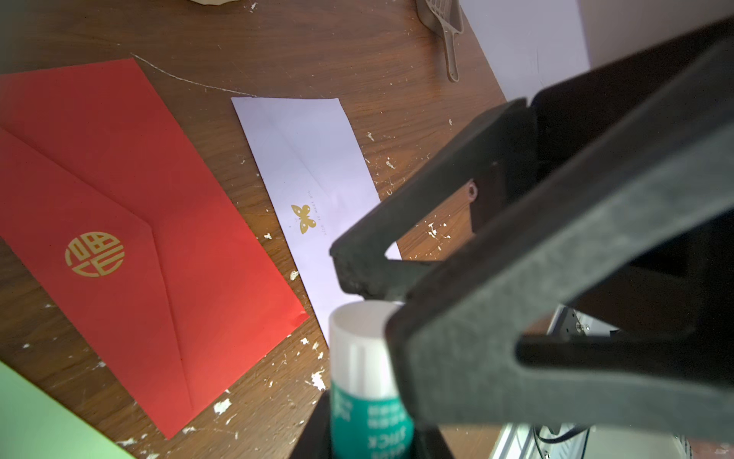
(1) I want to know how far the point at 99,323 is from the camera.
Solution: 14.9 centimetres
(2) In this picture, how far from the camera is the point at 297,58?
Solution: 26.4 centimetres
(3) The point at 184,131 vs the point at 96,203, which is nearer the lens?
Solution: the point at 96,203
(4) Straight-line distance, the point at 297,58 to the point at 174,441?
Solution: 31.4 centimetres
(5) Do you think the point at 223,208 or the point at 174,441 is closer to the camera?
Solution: the point at 174,441
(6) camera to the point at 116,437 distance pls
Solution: 14.4 centimetres
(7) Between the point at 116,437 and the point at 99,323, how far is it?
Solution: 6.1 centimetres
